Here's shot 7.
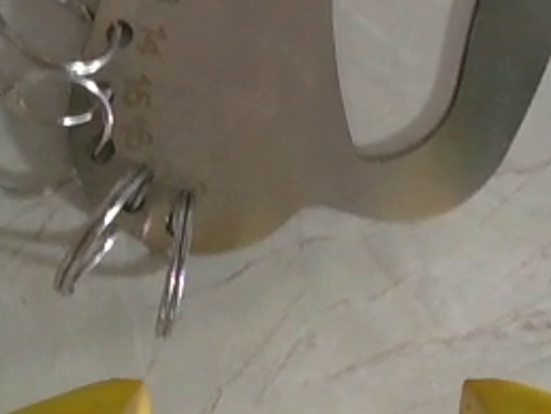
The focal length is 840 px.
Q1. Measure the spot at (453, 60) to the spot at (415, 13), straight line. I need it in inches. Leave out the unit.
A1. 0.4

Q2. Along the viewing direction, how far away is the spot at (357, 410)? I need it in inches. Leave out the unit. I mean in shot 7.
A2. 5.9

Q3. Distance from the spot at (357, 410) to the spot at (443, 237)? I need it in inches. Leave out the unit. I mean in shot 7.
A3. 1.3

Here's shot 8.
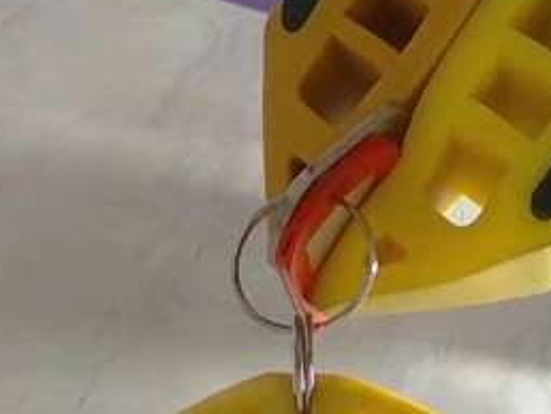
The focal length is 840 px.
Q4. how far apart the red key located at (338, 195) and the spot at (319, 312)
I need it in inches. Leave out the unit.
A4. 0.8

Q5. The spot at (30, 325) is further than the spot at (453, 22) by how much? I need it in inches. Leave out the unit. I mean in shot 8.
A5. 13.4

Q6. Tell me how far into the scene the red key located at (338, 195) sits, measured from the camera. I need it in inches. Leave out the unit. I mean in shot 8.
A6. 4.1

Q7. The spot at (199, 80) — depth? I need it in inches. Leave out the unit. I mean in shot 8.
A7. 25.7

